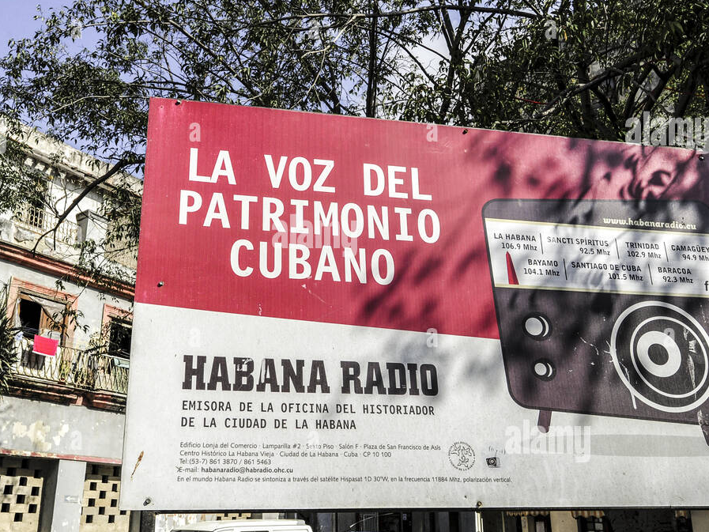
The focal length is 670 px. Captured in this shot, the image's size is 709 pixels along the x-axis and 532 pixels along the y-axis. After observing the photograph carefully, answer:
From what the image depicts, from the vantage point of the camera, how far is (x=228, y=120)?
289cm

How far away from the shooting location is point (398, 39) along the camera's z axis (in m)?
9.92

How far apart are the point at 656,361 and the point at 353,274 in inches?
53.0

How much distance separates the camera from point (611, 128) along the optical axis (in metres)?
7.29

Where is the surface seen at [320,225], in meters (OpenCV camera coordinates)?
(-0.15, -0.17, 2.83)

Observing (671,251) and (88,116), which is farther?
(88,116)

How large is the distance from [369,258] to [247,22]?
793 centimetres

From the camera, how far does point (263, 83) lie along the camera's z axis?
9148mm

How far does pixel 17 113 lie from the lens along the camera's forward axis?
32.7 feet

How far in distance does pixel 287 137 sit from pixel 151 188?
63 cm

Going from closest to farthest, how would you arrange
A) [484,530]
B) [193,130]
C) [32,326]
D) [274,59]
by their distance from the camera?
1. [193,130]
2. [274,59]
3. [32,326]
4. [484,530]

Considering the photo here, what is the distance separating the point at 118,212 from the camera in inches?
468

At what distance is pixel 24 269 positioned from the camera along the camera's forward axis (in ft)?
57.5

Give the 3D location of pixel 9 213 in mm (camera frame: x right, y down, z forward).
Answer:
(-9238, -1401, 17476)

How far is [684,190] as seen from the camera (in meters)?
3.26

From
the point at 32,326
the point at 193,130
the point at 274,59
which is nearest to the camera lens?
the point at 193,130

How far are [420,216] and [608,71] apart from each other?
5.02 meters

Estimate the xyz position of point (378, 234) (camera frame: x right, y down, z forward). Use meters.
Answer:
(0.10, -0.13, 2.88)

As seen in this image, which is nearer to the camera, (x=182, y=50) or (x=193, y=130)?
(x=193, y=130)

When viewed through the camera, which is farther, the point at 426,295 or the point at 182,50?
the point at 182,50

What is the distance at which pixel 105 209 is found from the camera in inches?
507

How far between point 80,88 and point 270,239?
867cm

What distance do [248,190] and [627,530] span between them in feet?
13.6
